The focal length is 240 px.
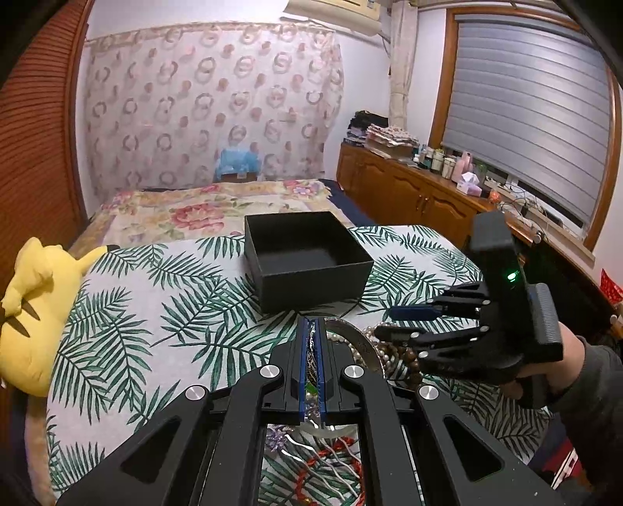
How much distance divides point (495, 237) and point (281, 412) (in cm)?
14.2

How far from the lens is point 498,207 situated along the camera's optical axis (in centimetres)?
110.0

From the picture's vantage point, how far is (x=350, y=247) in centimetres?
30.9

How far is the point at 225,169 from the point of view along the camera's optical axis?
1.778 metres

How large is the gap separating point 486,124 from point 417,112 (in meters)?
0.678

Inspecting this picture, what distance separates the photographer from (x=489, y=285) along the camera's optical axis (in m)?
0.119

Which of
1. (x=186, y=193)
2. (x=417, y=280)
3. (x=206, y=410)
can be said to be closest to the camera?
(x=206, y=410)

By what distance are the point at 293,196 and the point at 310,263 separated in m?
1.069

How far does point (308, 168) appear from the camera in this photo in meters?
2.135

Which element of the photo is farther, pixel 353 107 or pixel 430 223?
pixel 353 107

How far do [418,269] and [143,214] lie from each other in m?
1.207

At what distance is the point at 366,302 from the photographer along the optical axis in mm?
293

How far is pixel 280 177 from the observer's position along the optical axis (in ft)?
6.888

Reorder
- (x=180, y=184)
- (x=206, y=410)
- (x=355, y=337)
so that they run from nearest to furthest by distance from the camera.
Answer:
(x=206, y=410), (x=355, y=337), (x=180, y=184)

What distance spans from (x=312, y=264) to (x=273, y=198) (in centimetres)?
101.4

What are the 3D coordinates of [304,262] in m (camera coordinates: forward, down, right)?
(0.339, -0.003, -0.009)

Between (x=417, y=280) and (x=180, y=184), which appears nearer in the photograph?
(x=417, y=280)

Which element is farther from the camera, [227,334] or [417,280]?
[417,280]

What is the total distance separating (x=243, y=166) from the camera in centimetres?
184.1

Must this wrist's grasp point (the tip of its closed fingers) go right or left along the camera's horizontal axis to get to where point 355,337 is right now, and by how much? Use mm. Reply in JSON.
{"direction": "right", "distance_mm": 28}

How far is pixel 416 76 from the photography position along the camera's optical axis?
1513 millimetres

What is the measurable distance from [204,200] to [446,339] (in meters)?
1.274

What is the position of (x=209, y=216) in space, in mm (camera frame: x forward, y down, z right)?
(1031, -225, -474)

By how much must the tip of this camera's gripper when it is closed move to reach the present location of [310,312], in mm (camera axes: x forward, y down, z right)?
(137, 19, -1)

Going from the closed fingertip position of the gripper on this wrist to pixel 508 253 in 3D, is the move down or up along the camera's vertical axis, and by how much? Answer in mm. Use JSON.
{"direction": "up", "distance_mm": 41}

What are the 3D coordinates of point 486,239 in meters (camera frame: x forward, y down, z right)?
(0.114, -0.015, 0.104)

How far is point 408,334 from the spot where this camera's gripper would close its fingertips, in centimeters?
11.6
